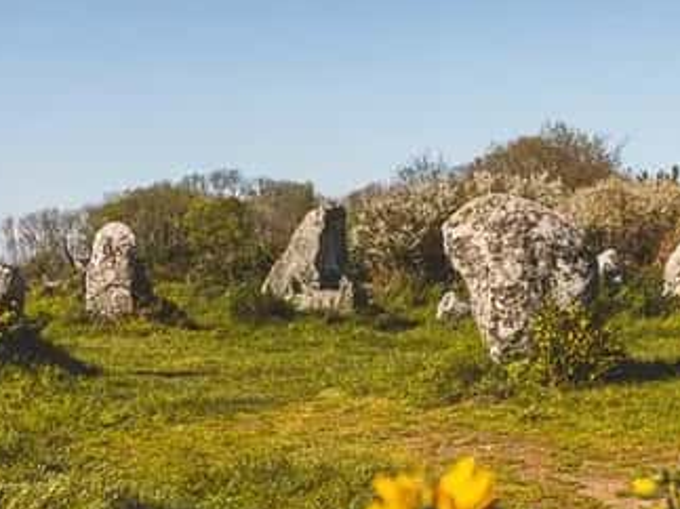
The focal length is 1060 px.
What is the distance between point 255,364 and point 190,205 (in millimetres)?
33982

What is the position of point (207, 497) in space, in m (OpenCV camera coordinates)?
(-1.10, 2.02, 8.84)

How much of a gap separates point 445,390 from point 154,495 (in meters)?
5.92

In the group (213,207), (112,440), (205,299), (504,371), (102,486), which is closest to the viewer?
(102,486)

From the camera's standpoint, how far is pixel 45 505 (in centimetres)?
776

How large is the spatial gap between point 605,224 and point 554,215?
17.7 metres

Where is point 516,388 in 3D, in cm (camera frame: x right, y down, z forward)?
(225, 170, 1335)

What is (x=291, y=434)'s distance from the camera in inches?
465

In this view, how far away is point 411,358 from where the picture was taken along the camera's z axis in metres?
17.0

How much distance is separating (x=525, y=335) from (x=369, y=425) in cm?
306

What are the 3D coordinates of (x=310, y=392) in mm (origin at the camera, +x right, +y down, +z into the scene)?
(-401, 1915, 14754)

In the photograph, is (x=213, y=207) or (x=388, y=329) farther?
(x=213, y=207)

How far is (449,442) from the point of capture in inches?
433

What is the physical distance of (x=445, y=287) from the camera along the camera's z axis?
27.6 meters

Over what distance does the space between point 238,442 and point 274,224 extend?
40.2 meters

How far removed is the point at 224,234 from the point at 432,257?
1117 cm

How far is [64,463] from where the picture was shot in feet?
32.7

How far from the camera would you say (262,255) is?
32861mm

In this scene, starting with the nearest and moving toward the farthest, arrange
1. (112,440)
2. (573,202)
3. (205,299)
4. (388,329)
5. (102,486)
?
1. (102,486)
2. (112,440)
3. (388,329)
4. (205,299)
5. (573,202)

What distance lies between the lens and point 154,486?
29.5 ft

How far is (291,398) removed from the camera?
1428 cm

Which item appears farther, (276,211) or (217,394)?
(276,211)

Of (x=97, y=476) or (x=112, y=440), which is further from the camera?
(x=112, y=440)
